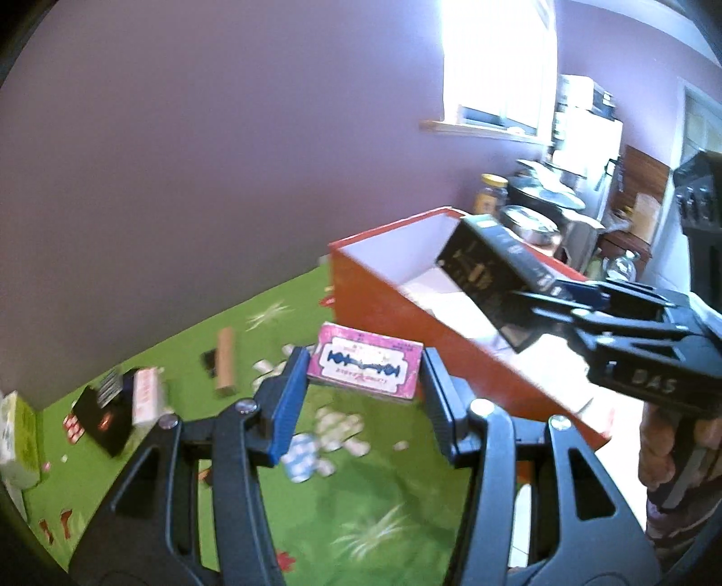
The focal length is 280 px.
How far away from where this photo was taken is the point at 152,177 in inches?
9.47

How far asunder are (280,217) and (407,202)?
304 millimetres

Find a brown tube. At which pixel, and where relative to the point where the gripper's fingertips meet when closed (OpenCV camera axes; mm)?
(224, 361), offset (-162, 51, 163)

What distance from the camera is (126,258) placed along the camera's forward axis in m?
0.253

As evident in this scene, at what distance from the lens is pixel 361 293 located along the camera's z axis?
0.288 m

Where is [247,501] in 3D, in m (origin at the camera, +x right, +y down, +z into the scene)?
(-0.026, 0.048, 0.045)

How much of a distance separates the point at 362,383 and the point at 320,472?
17.3cm

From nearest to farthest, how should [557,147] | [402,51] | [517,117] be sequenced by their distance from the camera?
[402,51]
[517,117]
[557,147]

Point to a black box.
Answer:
(492, 280)

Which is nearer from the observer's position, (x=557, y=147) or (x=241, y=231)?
(x=241, y=231)

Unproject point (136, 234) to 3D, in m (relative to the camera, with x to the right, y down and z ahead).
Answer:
(-0.276, -0.066, 0.253)

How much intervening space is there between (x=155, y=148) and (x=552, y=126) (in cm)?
225.7

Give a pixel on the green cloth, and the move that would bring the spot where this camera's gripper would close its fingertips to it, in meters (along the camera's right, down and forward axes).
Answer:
[361, 519], offset (0.000, 0.167, 0.052)

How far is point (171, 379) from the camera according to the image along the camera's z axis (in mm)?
290

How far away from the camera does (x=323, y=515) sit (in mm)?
185

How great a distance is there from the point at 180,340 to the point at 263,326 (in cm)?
13.1

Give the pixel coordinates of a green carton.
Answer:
[18,442]

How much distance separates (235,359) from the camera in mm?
327

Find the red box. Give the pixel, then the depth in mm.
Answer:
(384, 293), 257 mm

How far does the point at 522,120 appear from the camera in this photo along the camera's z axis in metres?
1.219

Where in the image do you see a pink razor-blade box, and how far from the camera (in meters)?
[367, 366], 0.122 meters

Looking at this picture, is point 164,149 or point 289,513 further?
point 164,149

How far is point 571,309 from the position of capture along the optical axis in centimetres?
14.2
